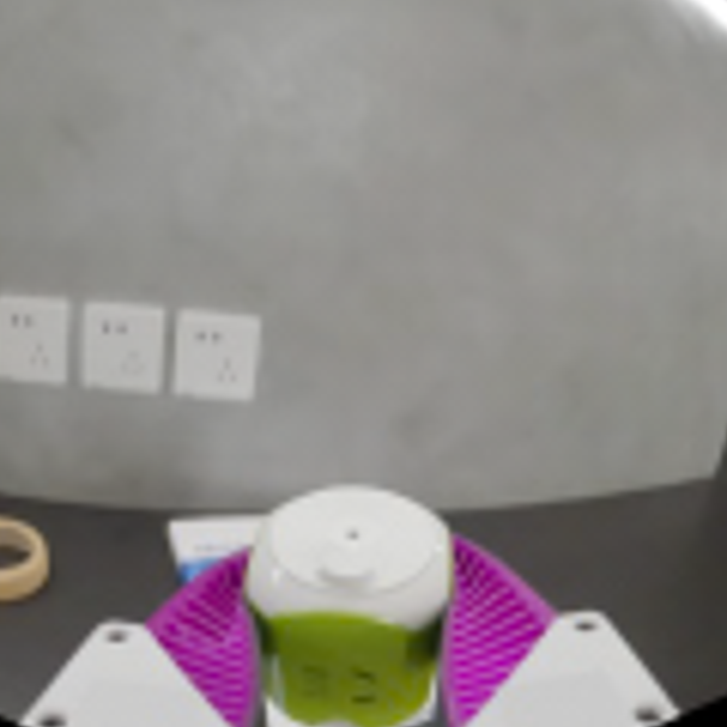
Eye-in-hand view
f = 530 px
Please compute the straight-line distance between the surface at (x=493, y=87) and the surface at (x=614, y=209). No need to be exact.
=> Straight line: 25 centimeters.
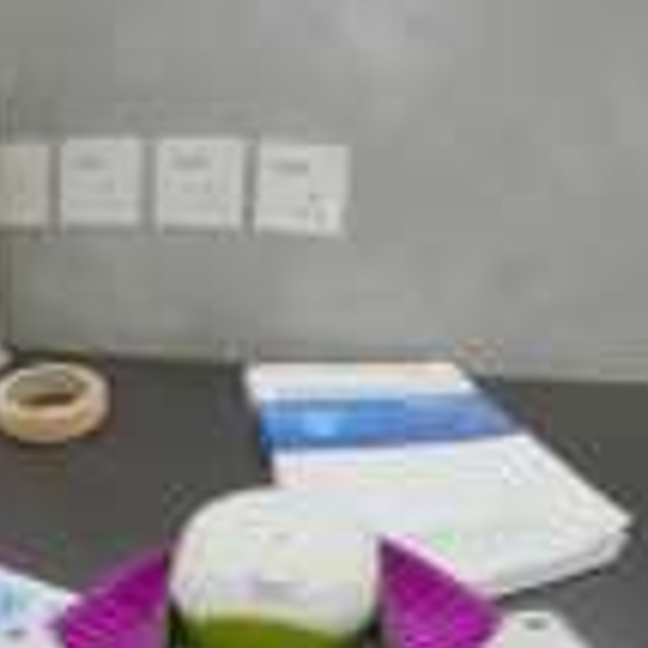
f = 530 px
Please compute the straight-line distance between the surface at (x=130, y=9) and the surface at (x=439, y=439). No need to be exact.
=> Straight line: 50 centimeters.
